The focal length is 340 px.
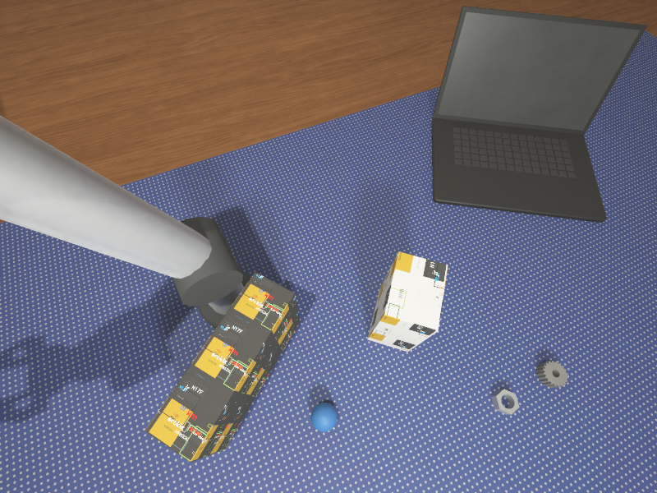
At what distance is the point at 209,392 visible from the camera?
1.309 ft

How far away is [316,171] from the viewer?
2.440 feet

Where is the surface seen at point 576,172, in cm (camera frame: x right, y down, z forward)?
(54.5, -16.4, 75.0)

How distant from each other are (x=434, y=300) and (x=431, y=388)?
0.632ft

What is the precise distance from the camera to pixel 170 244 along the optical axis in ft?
1.121

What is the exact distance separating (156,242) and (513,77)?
78.9 cm

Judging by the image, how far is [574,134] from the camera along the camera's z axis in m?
0.800

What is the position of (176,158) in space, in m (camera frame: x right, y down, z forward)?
(-0.701, -0.402, 1.566)

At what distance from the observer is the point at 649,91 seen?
2.928ft

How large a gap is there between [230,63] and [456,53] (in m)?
1.523

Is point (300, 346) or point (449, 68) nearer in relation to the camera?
point (300, 346)

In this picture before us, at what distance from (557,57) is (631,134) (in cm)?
30.8

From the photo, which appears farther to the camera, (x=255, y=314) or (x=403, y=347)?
(x=403, y=347)

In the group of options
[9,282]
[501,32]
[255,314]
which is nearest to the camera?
[255,314]

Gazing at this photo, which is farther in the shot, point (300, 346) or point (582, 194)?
point (582, 194)

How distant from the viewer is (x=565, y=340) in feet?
1.958

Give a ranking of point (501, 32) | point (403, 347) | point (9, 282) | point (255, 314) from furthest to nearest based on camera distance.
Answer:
1. point (501, 32)
2. point (9, 282)
3. point (403, 347)
4. point (255, 314)

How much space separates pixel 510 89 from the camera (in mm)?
753

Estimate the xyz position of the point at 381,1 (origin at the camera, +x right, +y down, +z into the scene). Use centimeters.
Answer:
(33.8, -156.6, 217.5)

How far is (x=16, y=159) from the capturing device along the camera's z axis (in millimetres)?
206

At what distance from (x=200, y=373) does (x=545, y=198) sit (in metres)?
0.728

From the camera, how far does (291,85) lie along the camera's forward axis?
1.804 metres

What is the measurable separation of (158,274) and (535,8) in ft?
9.084
